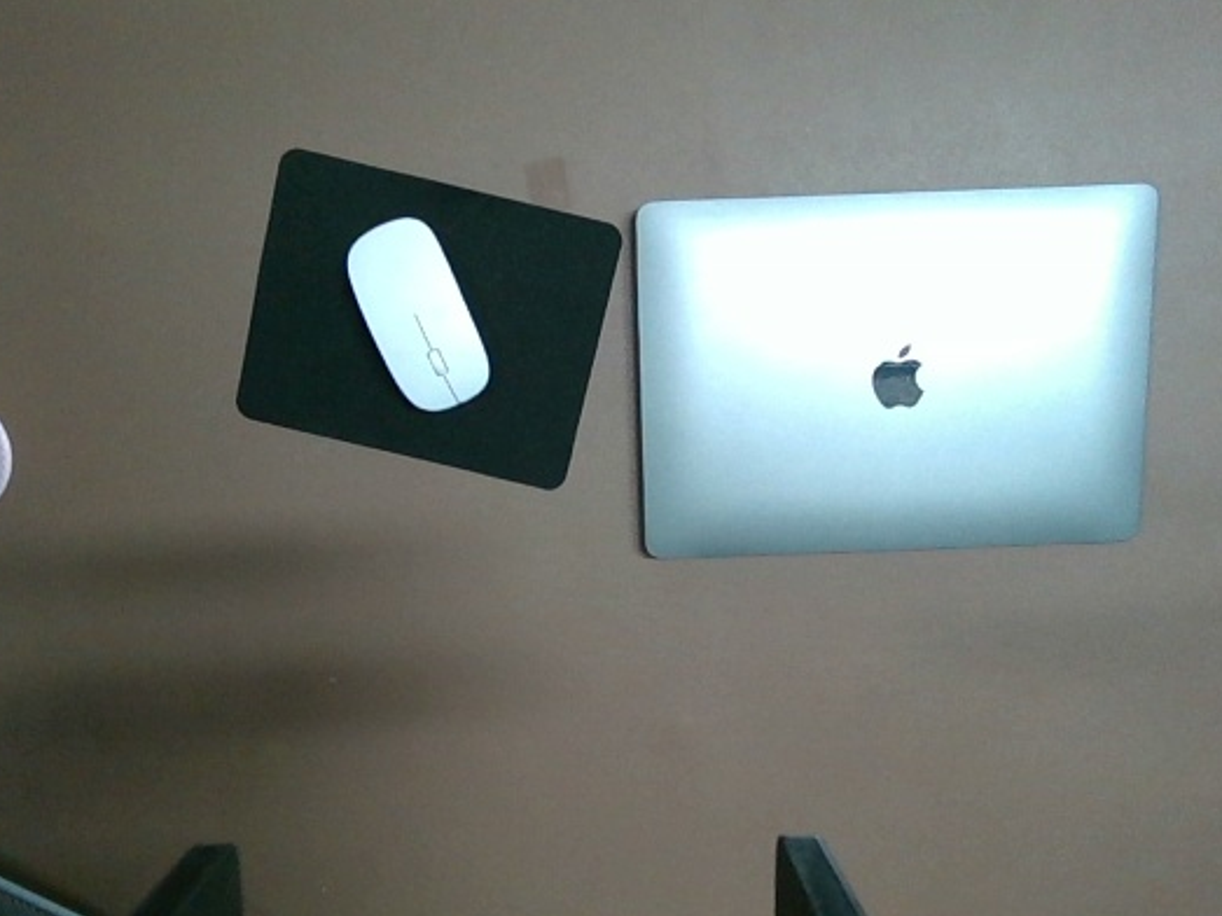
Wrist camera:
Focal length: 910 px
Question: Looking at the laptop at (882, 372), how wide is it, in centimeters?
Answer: 20.8 cm.

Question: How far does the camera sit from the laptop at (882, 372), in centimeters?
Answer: 53.6 cm.

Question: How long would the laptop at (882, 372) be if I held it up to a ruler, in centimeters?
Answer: 30.0 cm.

